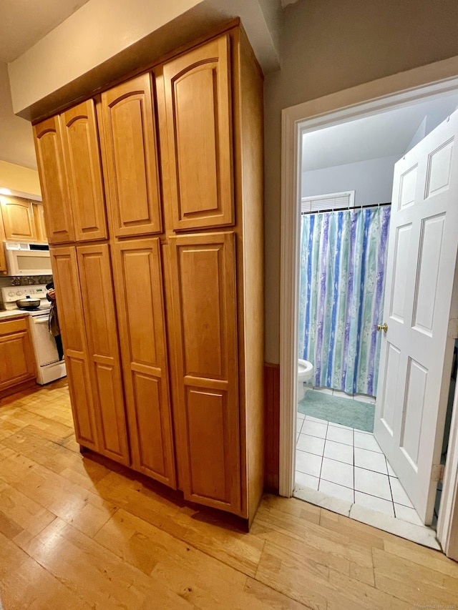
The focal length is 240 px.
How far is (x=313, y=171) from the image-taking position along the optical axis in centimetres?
275

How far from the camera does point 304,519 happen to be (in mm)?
1346

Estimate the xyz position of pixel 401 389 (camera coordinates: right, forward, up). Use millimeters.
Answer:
(1105, 1531, -540)

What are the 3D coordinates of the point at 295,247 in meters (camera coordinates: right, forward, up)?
(0.35, 1.26, 0.30)

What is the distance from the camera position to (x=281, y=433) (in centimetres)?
142

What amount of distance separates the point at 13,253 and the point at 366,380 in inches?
168

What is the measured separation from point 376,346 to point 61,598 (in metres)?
2.76

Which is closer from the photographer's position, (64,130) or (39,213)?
(64,130)

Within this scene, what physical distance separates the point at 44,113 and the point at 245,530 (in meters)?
2.72

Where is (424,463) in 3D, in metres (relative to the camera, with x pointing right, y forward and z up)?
(1.05, 1.29, -0.85)

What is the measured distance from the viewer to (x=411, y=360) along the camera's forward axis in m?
1.44

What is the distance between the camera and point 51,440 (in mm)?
2023

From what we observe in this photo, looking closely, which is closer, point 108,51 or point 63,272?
point 108,51

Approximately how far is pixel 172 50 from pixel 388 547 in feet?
8.40

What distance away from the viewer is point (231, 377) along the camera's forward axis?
1.12 meters

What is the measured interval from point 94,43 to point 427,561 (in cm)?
292

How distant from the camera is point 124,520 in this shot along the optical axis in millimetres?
1358

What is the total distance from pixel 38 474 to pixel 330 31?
3069mm

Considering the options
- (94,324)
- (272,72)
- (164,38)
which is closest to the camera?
(164,38)

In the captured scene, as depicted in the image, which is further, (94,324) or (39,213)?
(39,213)

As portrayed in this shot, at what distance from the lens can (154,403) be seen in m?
1.38

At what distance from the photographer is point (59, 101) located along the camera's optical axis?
4.53 feet

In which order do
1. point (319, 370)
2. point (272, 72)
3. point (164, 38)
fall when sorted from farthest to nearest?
point (319, 370), point (272, 72), point (164, 38)
